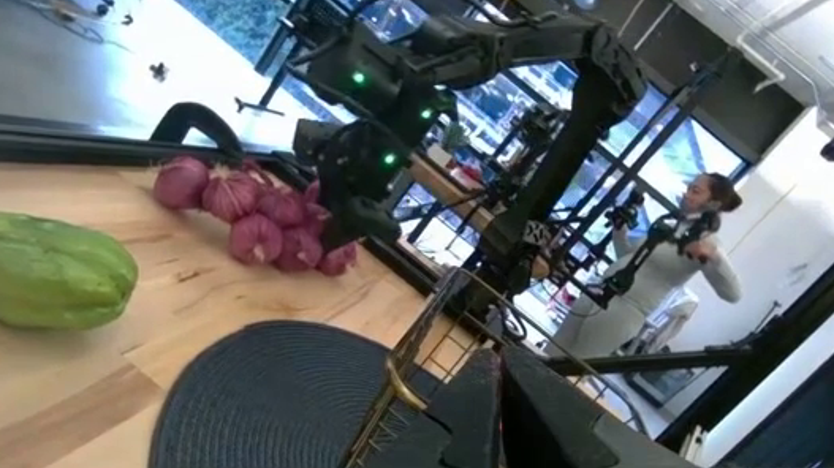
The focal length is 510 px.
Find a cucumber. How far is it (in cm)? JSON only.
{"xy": [41, 271], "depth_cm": 25.9}
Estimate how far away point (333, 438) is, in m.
0.374
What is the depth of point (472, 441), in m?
0.065
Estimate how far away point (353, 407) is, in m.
0.421
